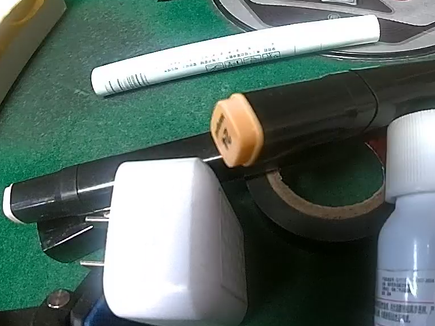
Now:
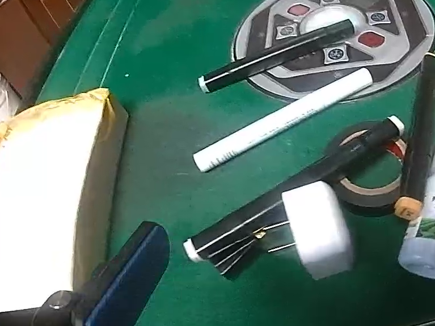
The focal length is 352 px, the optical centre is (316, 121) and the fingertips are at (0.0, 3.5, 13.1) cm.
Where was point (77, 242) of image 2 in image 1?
out of view
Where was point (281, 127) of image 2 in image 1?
[220, 61]
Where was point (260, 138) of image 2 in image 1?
[185, 69]
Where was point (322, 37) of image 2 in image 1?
out of view
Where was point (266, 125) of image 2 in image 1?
[198, 51]
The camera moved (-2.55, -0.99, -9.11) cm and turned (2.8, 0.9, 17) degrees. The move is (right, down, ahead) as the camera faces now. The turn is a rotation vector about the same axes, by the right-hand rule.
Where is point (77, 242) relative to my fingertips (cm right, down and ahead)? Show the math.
Same point in image 1: out of view, so can't triangulate
Estimated depth ≈ 17.6 cm
Right of the camera ≈ -15.2 cm
Down from the camera ≈ 7.7 cm
From the fingertips = (right, down, depth) - fingertips = (-15.2, 7.7, 17.6) - (0.0, 3.5, 13.1) = (-15.2, 4.2, 4.5) cm
Would closing now pinch that exact spot? no
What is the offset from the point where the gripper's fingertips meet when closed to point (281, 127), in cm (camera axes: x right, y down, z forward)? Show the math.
Same point in image 1: (220, 61)
Lens distortion: small
With the camera's turn undone = (220, 61) rotated by (-2.8, -0.9, -17) degrees = (204, 109)
Disparity in x = 204 - 281 = -77 px
Pixels from centre = 204 - 316 = -112 px
Depth = (focal length × move right - pixels from centre × move ahead) / disparity = (352 × (-2.55) - (-112) × (-9.11)) / (-77) = (-897.6 - 1020.32) / (-77) = -1917.92 / (-77) = 24.9 cm
Right of the camera = (x - centre x) × depth / focal length = (281 - 316) × 24.9 / 352 = -2.5 cm
Down from the camera = (y - centre y) × depth / focal length = (127 - 121) × 24.9 / 352 = 0.4 cm
From the fingertips = (right, down, depth) - fingertips = (-2.5, 0.4, 24.9) - (0.0, 3.5, 13.1) = (-2.5, -3.1, 11.8) cm
Would closing now pinch that exact spot? no
